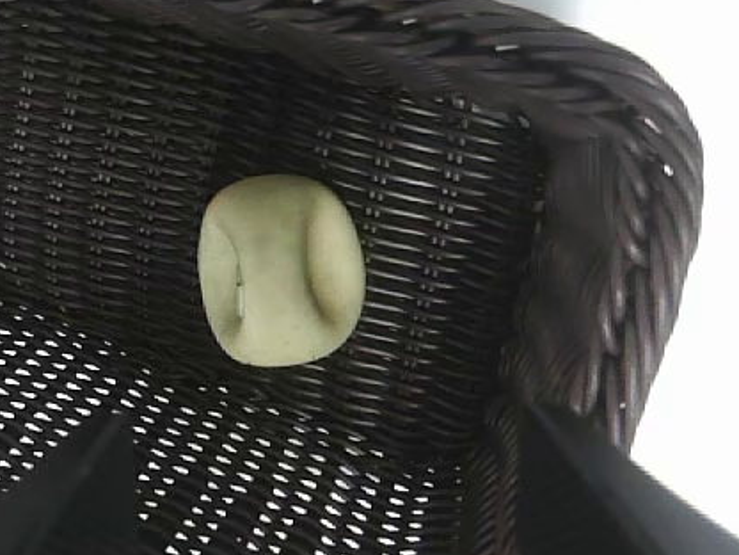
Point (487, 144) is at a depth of 30.3 centimeters.
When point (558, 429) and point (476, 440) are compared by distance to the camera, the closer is point (558, 429).
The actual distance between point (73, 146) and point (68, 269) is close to 4.9 centimeters.
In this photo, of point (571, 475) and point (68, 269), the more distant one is point (68, 269).
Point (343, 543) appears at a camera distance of 29.3 centimeters.
